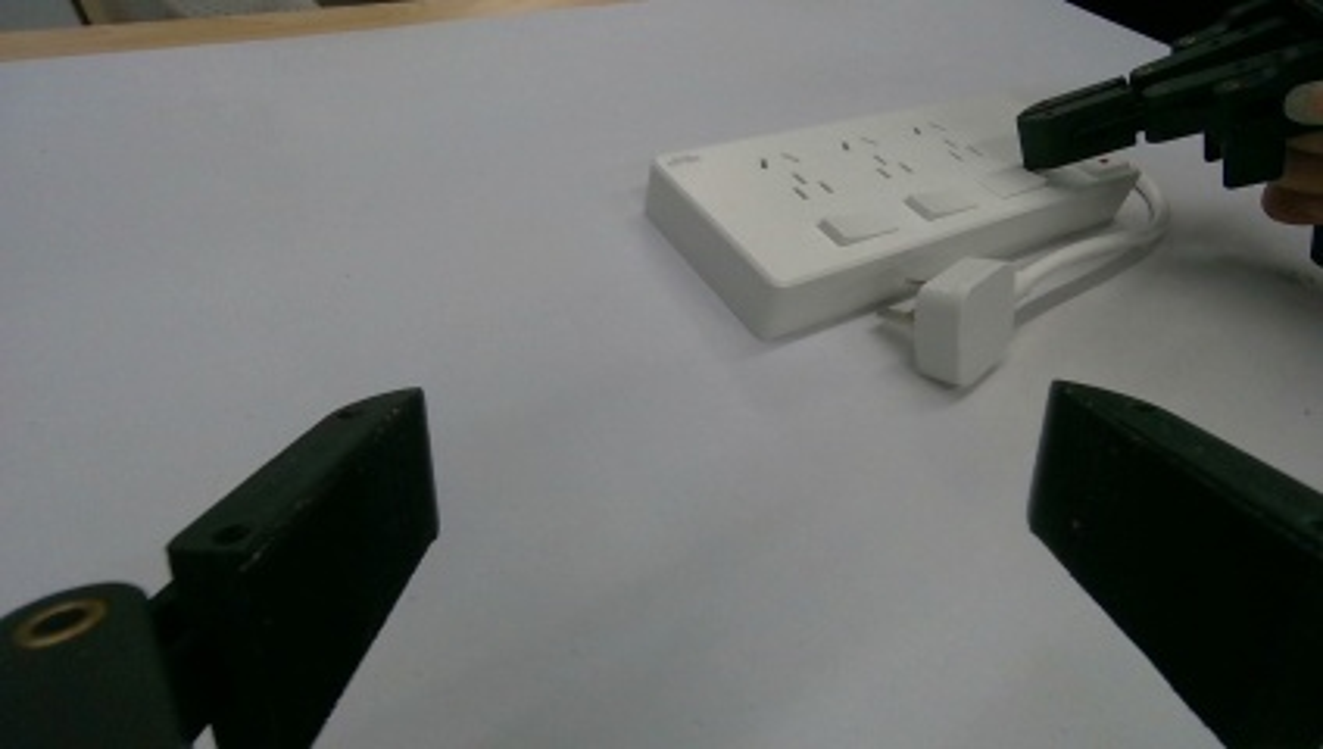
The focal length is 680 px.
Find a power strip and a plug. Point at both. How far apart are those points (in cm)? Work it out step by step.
Power strip: pixel (819, 213), depth: about 25.1 cm
Plug: pixel (965, 298), depth: about 20.9 cm
Offset across the image: about 5.1 cm
Depth offset = 25.1 - 20.9 = 4.2 cm
Total distance = sqrt(offset across the image^2 + depth offset^2) = sqrt(5.1^2 + 4.2^2) = 6.6 cm
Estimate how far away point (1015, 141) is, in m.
0.309
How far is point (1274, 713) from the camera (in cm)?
6.2
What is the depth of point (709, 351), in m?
0.230
